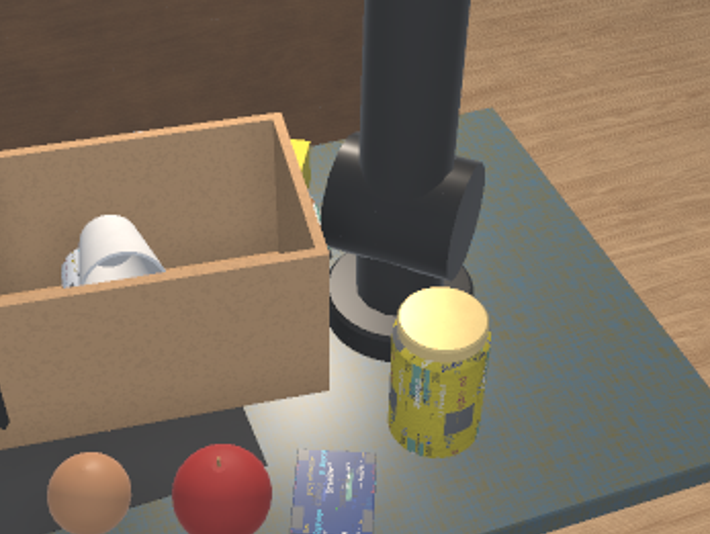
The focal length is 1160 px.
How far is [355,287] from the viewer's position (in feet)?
3.638

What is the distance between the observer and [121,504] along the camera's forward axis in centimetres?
91.9

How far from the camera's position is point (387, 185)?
3.217 ft

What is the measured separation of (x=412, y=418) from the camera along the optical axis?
974 mm

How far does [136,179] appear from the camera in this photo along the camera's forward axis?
3.552 ft
